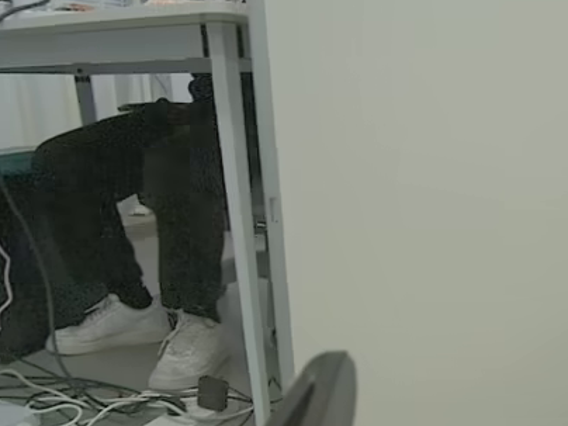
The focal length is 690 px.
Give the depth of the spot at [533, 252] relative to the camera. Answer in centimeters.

77.4 centimeters

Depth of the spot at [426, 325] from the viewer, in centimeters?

87.8 centimeters

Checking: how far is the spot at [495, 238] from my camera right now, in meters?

0.802 meters

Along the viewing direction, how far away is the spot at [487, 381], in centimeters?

83.3 centimeters

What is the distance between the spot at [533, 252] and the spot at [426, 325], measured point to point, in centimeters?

18.1 centimeters

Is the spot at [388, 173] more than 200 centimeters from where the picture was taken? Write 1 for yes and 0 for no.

0

